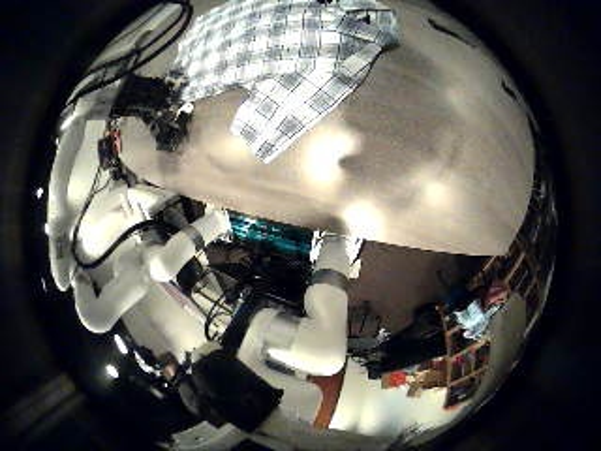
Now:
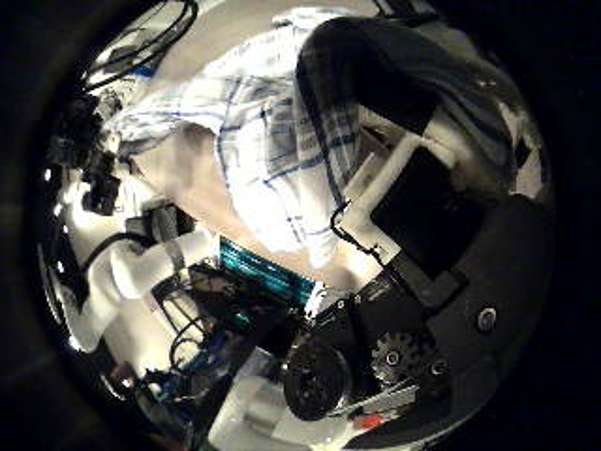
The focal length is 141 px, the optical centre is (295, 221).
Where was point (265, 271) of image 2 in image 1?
[272, 233]
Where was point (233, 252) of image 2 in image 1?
[243, 224]
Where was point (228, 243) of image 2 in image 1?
[236, 217]
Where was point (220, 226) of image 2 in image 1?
[224, 199]
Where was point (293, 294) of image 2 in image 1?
[298, 248]
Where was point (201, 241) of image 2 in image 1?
[214, 221]
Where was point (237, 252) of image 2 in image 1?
[246, 224]
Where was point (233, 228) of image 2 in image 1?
[236, 200]
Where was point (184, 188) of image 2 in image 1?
[190, 180]
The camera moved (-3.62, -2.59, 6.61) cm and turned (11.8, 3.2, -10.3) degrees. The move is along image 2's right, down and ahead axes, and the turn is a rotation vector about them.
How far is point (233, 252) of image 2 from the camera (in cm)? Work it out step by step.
Match in image 1: (243, 224)
Lens distortion: small
Without the rotation = (243, 224) rotated by (-11.8, -3.2, 10.3) degrees = (230, 243)
Shift in y = 243 - 252 = -9 px, too small to triangulate
Estimated depth ~ 41.8 cm
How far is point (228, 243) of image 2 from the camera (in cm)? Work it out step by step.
Match in image 1: (236, 217)
Lens distortion: small
Without the rotation = (236, 217) rotated by (-11.8, -3.2, 10.3) degrees = (225, 235)
Shift in y = 235 - 243 = -8 px, too small to triangulate
Estimated depth ~ 41.3 cm
